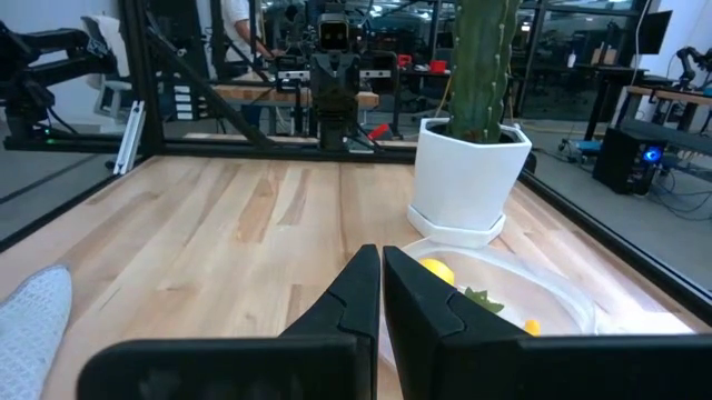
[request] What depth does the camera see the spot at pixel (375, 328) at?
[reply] 6.5 cm
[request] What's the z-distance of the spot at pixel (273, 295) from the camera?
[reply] 35.7 cm
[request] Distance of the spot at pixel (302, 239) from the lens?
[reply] 45.7 cm
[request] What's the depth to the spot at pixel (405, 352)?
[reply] 7.8 cm
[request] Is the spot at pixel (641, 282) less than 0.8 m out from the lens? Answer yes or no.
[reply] yes
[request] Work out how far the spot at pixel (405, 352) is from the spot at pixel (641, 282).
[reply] 45.8 cm
